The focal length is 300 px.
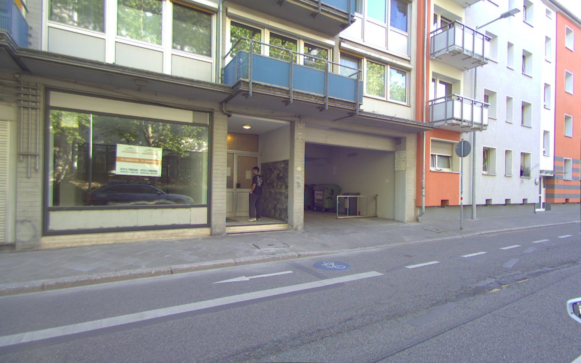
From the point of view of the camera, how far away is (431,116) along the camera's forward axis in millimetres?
12224

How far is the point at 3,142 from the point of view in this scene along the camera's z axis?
6087mm

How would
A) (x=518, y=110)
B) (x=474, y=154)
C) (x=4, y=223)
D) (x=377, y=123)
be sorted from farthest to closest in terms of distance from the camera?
(x=518, y=110)
(x=474, y=154)
(x=377, y=123)
(x=4, y=223)

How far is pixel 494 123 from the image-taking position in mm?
15305

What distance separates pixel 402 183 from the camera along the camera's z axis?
479 inches

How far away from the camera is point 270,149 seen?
10.7 meters

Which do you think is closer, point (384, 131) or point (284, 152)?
point (284, 152)

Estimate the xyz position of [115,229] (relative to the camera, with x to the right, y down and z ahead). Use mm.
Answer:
(-4207, 1039, 7075)

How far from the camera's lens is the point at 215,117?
8165 mm

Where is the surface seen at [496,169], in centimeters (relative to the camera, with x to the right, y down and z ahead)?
(1053, -72, 1540)

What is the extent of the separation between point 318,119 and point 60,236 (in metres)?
7.54

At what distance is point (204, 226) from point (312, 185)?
886 centimetres

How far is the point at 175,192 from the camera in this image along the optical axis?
12862mm

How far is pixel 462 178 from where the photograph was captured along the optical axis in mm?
13854

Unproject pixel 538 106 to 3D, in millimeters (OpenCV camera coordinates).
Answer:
(14763, -4468, 17919)

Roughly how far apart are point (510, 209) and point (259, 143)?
14627mm

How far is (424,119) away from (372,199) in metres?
3.98

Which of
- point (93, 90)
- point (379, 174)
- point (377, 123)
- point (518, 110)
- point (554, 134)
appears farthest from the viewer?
point (554, 134)

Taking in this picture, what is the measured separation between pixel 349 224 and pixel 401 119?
4030mm

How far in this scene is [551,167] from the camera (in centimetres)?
1877

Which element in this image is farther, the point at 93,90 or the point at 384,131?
the point at 384,131

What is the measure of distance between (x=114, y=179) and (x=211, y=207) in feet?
46.7
